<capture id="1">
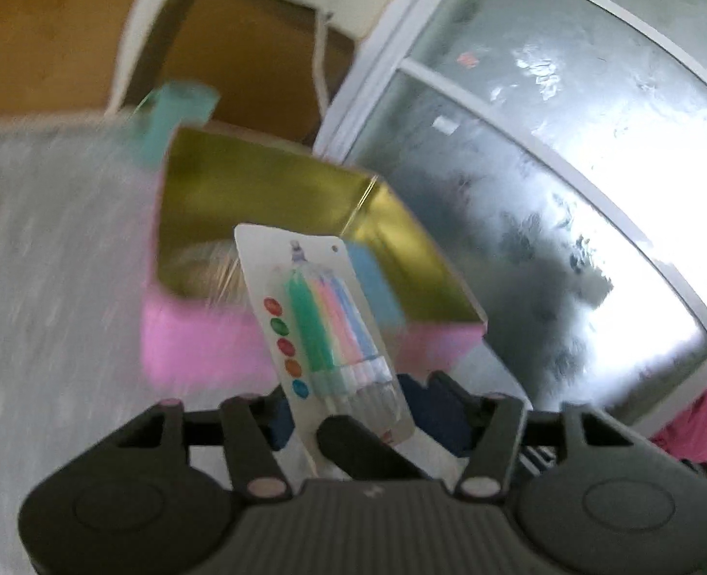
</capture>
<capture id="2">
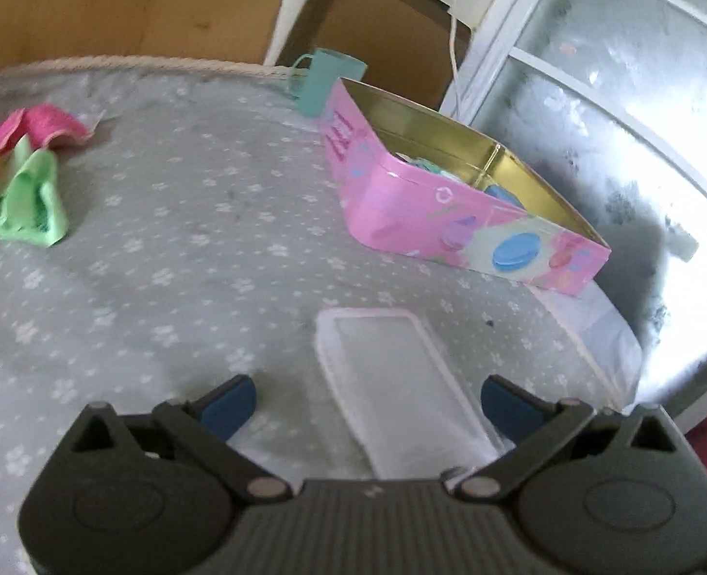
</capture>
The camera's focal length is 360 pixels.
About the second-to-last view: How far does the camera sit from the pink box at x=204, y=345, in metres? 0.194
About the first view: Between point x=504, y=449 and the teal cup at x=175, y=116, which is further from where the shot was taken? teal cup at x=175, y=116
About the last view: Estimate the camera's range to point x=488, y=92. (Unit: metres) 0.588
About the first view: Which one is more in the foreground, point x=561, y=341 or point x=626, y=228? point x=626, y=228
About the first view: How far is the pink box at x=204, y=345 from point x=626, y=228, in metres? 0.497
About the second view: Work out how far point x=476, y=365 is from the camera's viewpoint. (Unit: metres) 0.212
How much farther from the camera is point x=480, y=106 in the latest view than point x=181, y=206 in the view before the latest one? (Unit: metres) 0.258
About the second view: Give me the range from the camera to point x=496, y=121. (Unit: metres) 0.596
